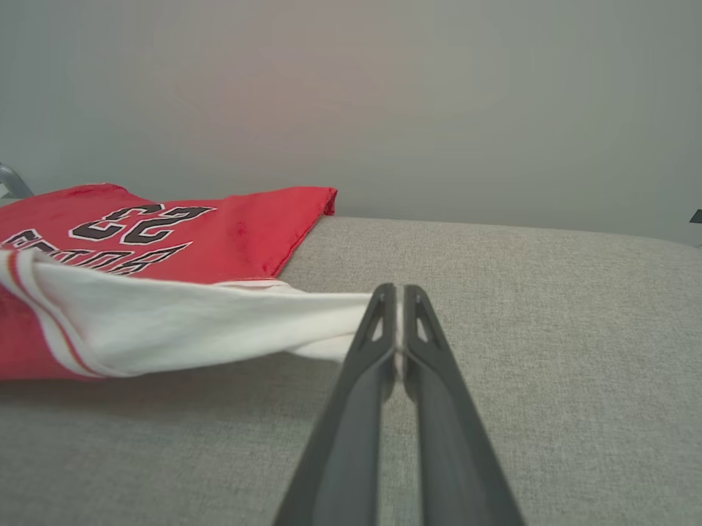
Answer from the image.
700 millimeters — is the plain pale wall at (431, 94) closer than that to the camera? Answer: Yes.
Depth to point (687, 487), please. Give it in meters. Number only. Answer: 0.146
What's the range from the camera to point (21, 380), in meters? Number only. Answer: 0.213
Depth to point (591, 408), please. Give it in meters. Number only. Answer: 0.176
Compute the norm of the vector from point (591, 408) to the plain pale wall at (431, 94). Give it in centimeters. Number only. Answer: 34.6
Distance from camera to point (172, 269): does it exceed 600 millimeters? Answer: No.
